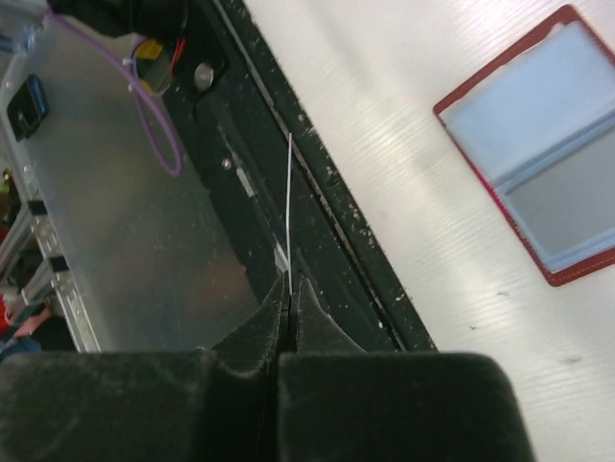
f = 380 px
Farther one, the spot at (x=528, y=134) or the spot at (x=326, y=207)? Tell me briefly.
The spot at (x=326, y=207), I'd say.

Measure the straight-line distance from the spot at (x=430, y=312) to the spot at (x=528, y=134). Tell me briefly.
Roughly 15.4 centimeters.

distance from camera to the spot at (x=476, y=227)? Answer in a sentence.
That's 28.8 centimeters.

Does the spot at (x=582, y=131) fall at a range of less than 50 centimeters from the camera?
yes

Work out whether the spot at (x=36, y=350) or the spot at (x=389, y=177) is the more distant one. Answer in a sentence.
The spot at (x=36, y=350) is further.

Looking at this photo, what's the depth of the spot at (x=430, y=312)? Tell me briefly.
Roughly 31.5 centimeters from the viewpoint.

